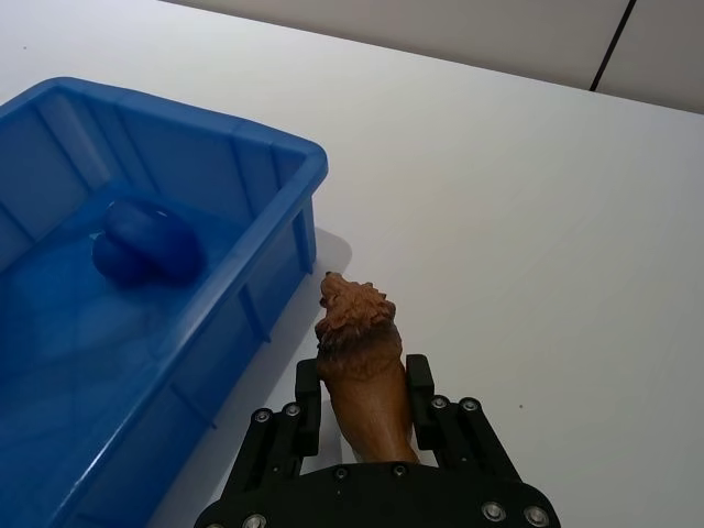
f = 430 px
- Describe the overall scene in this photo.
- A black gripper reaches in from the bottom edge with a brown animal figure between its fingers, above a white surface. To the left is a blue plastic bin with a rounded dark blue object inside. A pale wall or panel with a dark vertical line is visible at the top.
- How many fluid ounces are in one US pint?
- 16 fluid ounces
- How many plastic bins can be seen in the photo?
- There is one plastic bin.
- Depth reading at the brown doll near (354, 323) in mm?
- 156 mm
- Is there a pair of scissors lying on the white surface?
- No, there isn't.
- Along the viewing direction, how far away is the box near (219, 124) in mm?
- 212 mm
